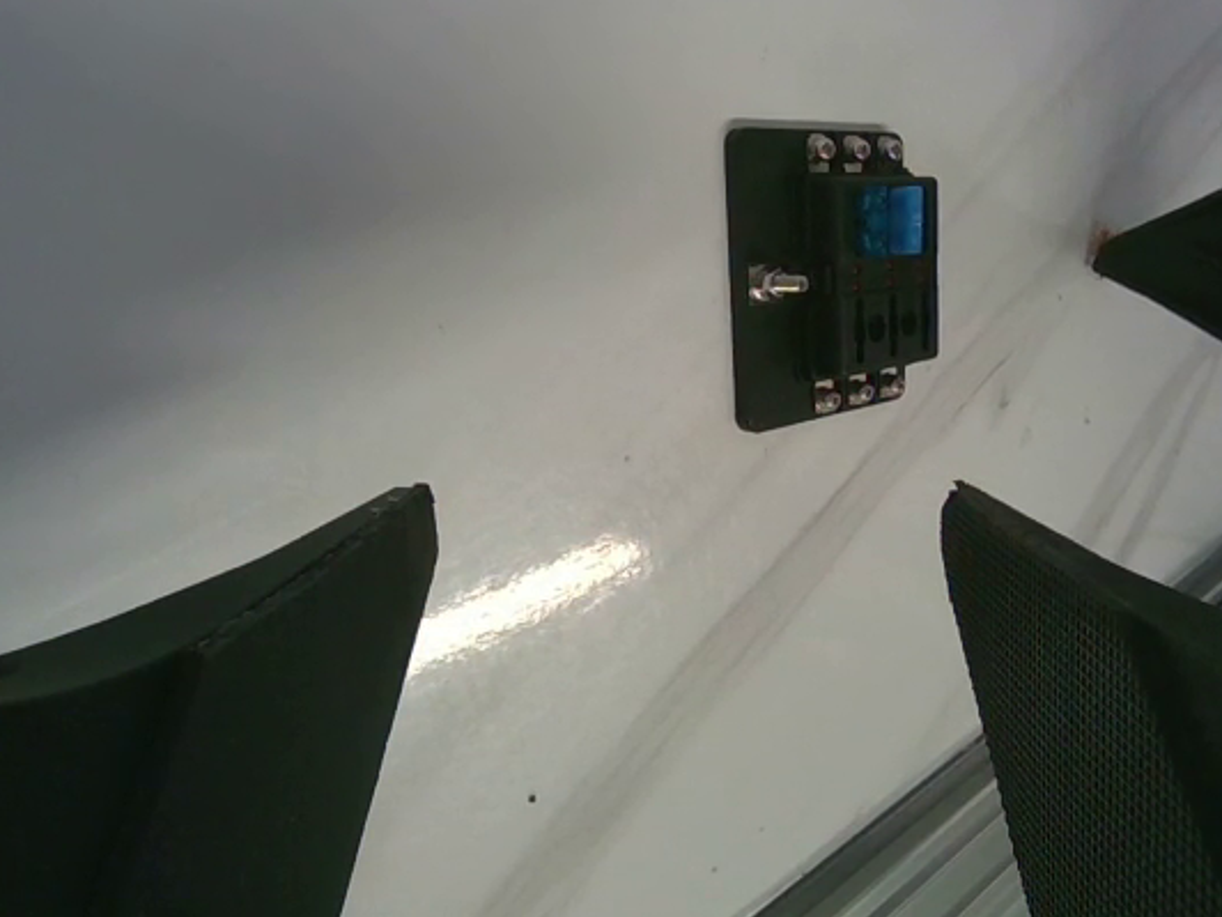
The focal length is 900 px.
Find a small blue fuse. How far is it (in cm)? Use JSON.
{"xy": [908, 201], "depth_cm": 25.4}
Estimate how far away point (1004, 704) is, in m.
0.12
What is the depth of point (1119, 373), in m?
0.40
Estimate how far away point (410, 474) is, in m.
0.20
